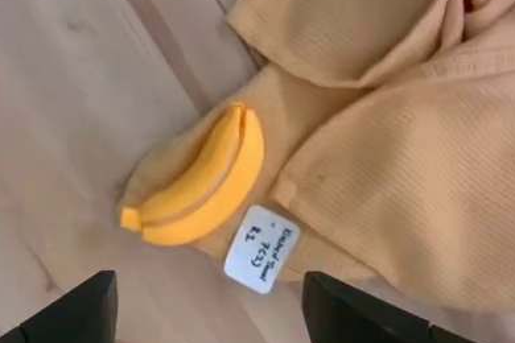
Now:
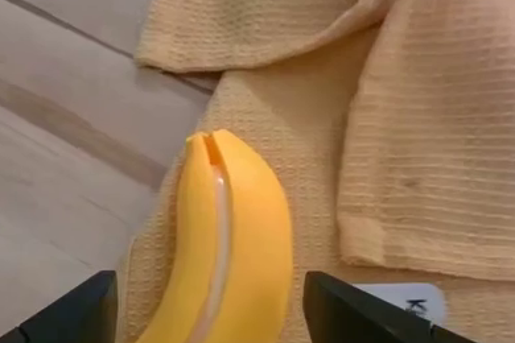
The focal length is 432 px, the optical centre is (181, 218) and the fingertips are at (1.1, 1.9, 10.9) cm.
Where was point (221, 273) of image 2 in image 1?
[217, 181]
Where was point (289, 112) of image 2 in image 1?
[290, 109]
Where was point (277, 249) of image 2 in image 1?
[245, 185]
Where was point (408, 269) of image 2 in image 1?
[294, 215]
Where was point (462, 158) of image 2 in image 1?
[349, 180]
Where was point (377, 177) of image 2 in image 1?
[309, 166]
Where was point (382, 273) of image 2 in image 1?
[282, 211]
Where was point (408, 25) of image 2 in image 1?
[374, 103]
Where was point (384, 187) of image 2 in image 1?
[309, 173]
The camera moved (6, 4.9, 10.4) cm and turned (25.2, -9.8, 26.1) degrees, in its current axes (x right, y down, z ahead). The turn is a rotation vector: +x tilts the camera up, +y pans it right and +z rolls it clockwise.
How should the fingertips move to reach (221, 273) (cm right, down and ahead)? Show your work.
In image 1: (217, 181)
Lens distortion: small
Without the rotation = (217, 181) rotated by (-25.2, 9.8, -26.1) degrees = (319, 341)
Shift in x = 319 - 221 = 98 px
Pixels from centre = 319 - 181 = 138 px
Depth = (focal length · move right - pixels from centre · move ahead) / shift = (432 · 6 - 138 · 10.4) / 98 = (2592 - 1435.2) / 98 = 1156.8 / 98 = 11.8 cm
Right of the camera = (x - centre x) · depth / focal length = (221 - 181) · 11.8 / 432 = 1.1 cm
Down from the camera = (y - centre y) · depth / focal length = (273 - 218) · 11.8 / 432 = 1.5 cm
From the fingertips = (right, down, depth) - fingertips = (1.1, 1.5, 11.8) - (1.1, 1.9, 10.9) = (0.0, -0.4, 0.9) cm
Is that point where the fingertips would close? maybe
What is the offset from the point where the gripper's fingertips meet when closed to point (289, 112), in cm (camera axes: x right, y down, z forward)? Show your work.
In image 1: (290, 109)
Lens distortion: small
Without the rotation = (290, 109) rotated by (-25.2, 9.8, -26.1) degrees = (348, 241)
Shift in y = 241 - 112 = 129 px
Pixels from centre = 241 - 218 = 23 px
Depth = (focal length · move down - pixels from centre · move ahead) / shift = (432 · 4.9 - 23 · 10.4) / 129 = (2116.8 - 239.2) / 129 = 1877.6 / 129 = 14.6 cm
Right of the camera = (x - centre x) · depth / focal length = (289 - 181) · 14.6 / 432 = 3.6 cm
Down from the camera = (y - centre y) · depth / focal length = (112 - 218) · 14.6 / 432 = -3.6 cm
From the fingertips = (right, down, depth) - fingertips = (3.6, -3.6, 14.6) - (1.1, 1.9, 10.9) = (2.5, -5.5, 3.7) cm
Is that point where the fingertips would close? no
